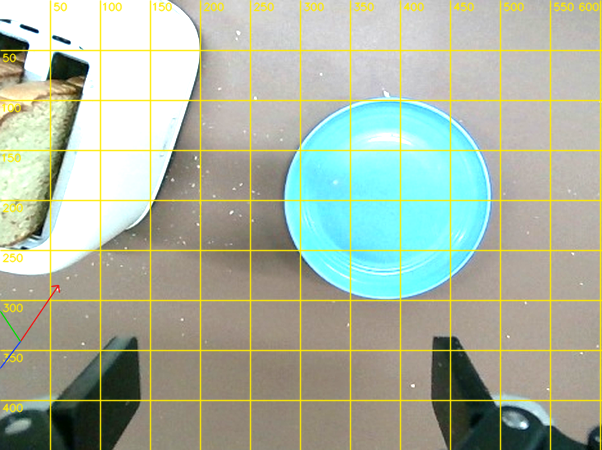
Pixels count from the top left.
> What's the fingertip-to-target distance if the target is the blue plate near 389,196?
34.3 cm in a straight line.
